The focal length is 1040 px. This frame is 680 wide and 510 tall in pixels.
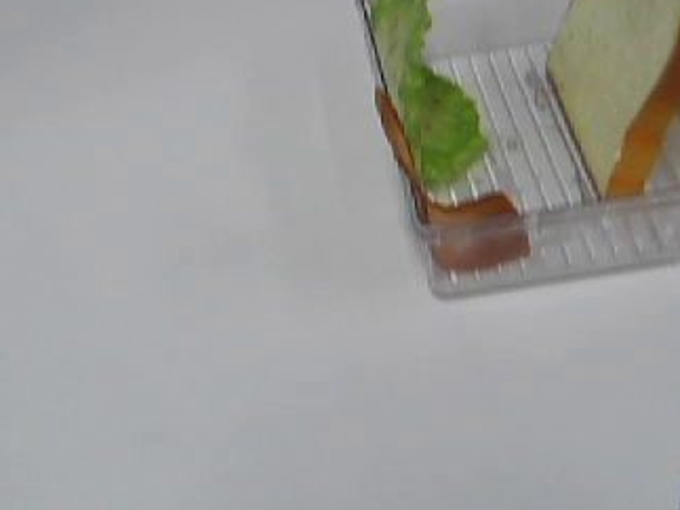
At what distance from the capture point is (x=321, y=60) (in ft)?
1.98

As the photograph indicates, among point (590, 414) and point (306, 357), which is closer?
point (590, 414)

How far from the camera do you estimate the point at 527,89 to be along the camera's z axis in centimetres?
57.3

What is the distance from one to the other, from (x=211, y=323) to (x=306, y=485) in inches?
3.85

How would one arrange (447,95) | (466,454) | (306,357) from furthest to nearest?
(447,95), (306,357), (466,454)

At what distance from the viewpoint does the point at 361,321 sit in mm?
472

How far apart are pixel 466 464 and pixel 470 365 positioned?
0.05 meters

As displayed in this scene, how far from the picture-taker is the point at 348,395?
445mm

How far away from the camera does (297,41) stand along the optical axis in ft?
2.03

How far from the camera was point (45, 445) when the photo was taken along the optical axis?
0.44 metres

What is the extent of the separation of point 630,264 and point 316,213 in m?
0.15

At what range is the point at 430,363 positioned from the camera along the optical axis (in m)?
0.45

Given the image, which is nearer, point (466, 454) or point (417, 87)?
point (466, 454)

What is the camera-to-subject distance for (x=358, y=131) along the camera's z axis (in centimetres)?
56.1

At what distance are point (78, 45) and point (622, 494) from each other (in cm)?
41.5

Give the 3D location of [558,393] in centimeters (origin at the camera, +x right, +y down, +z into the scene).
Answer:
(9.2, 5.8, 43.8)

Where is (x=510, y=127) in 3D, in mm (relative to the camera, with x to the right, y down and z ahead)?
(90, -68, 553)

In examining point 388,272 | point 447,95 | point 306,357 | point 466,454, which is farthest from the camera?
point 447,95

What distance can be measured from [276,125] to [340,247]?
10.0 cm

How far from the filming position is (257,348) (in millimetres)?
466

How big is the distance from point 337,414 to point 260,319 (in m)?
0.07

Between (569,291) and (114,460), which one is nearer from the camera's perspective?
(114,460)

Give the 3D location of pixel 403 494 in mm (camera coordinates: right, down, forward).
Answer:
(25, 95, 411)
